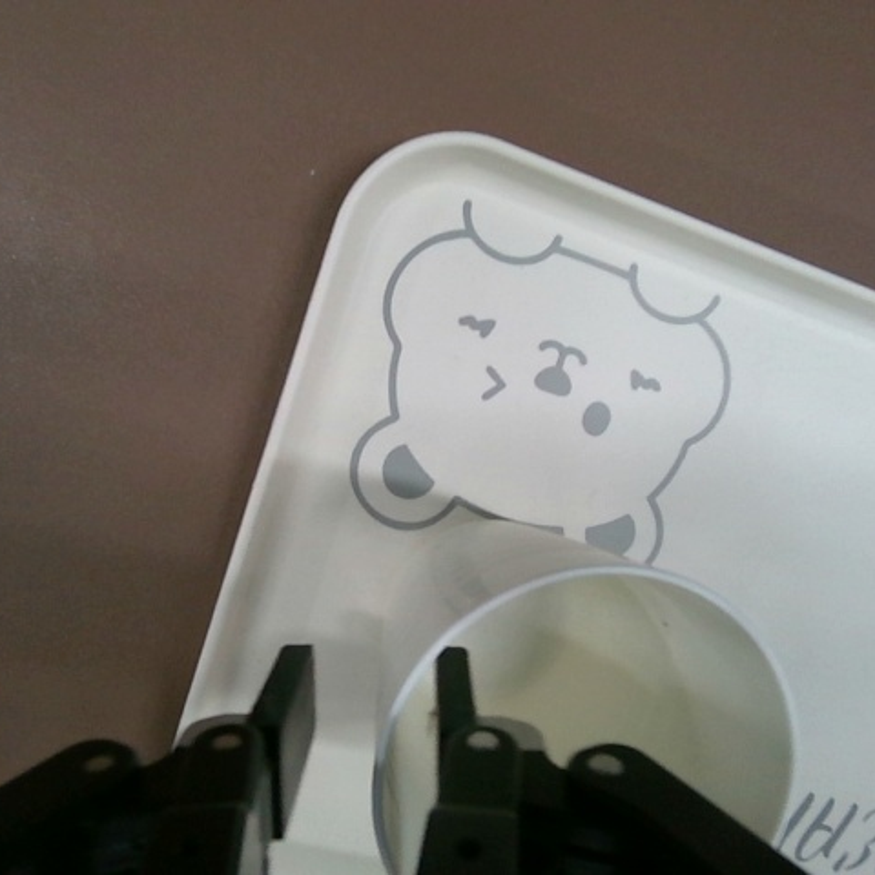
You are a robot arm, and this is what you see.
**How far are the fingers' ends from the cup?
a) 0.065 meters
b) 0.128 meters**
a) 0.065 meters

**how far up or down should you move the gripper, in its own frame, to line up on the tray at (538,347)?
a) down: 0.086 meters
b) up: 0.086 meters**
b) up: 0.086 meters

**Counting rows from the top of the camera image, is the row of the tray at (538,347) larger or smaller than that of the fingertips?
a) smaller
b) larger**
a) smaller

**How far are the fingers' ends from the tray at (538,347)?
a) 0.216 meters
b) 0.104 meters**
b) 0.104 meters

